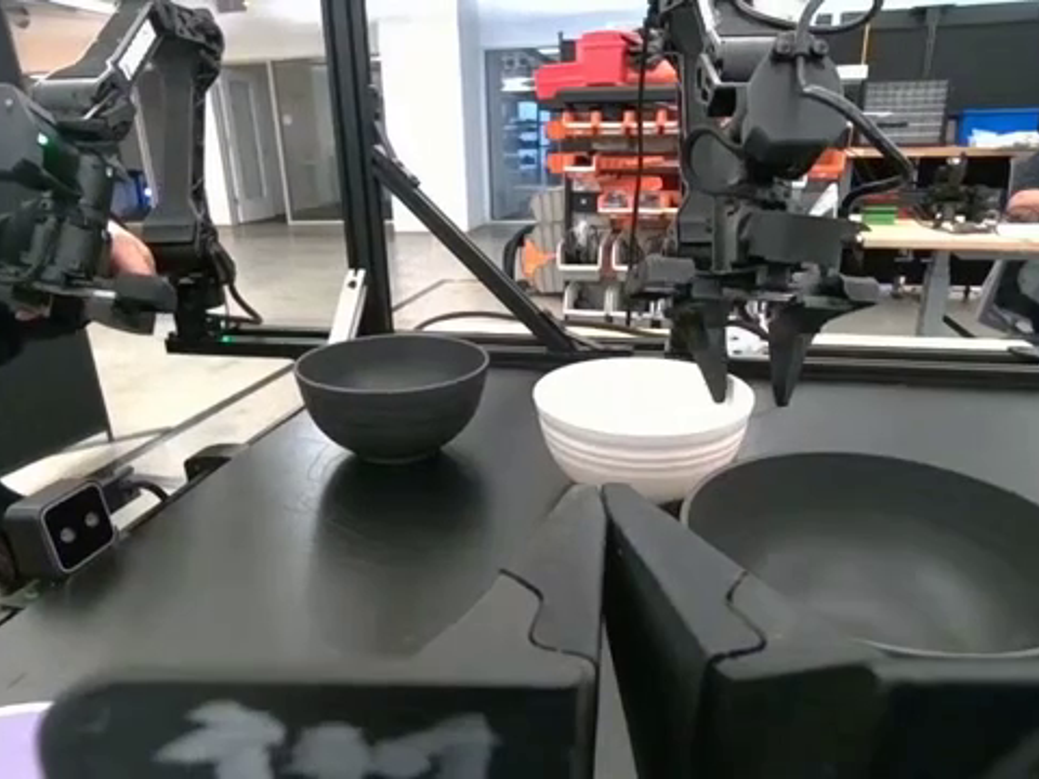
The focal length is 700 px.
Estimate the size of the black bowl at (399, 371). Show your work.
Real size ≈ 12.4 cm
Opposite edges: (304, 398), (479, 398)
Size in pixels = 479 − 304 = 175 px
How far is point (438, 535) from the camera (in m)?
0.438
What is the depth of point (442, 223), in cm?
73.0
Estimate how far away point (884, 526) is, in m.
0.327
